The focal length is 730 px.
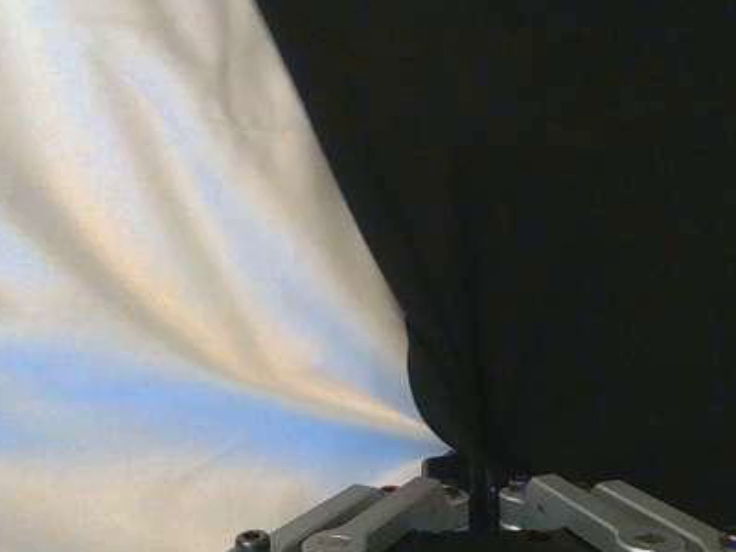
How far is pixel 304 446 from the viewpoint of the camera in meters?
0.224

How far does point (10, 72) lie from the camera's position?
0.279 meters

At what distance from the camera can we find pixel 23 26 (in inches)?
11.43

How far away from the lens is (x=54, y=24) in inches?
11.48
